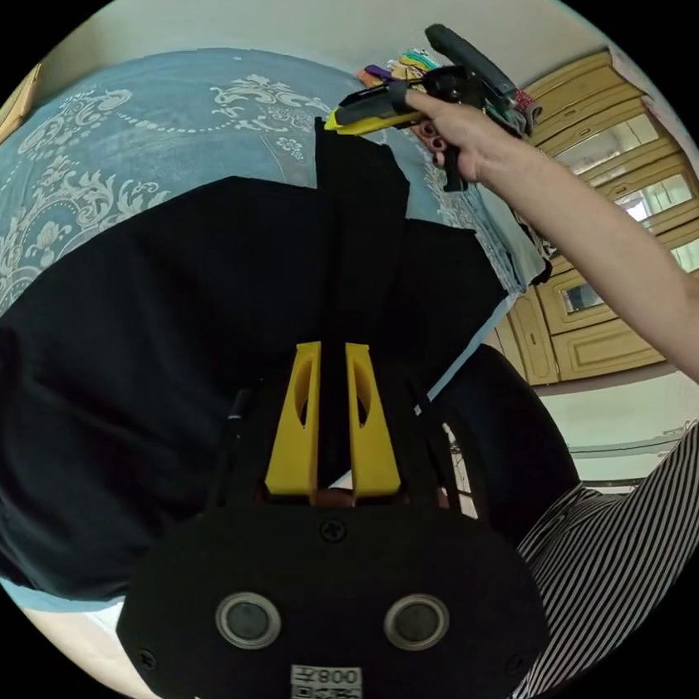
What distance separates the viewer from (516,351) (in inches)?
86.23

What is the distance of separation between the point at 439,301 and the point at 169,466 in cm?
48.5

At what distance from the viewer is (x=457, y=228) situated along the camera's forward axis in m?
0.59

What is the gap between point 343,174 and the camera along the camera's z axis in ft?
1.33

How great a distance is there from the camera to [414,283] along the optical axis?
0.41m

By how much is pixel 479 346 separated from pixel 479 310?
0.287ft

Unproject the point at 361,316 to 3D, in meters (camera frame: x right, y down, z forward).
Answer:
(0.018, -0.048, 0.334)

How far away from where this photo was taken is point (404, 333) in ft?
1.22

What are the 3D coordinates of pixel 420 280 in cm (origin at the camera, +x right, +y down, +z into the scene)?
(13.8, -13.1, 42.8)

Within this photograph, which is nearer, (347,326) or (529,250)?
(347,326)

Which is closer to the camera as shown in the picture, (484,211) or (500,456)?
(500,456)

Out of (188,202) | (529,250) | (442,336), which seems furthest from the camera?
(529,250)

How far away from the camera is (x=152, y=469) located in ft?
0.45

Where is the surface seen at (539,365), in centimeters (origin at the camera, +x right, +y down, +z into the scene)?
(204.8, 15.7, 204.1)

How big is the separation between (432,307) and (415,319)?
6.3 centimetres

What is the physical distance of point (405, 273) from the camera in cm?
40.8

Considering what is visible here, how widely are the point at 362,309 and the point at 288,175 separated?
10.86 inches

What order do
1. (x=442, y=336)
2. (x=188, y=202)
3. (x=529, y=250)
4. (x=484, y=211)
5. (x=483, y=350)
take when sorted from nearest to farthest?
(x=188, y=202)
(x=442, y=336)
(x=483, y=350)
(x=484, y=211)
(x=529, y=250)

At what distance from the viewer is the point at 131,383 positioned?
0.472 feet

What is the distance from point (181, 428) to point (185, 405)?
0.02m

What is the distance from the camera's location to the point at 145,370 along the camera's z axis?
6.05 inches

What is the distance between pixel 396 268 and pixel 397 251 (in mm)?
40

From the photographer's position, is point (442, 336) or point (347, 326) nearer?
point (347, 326)
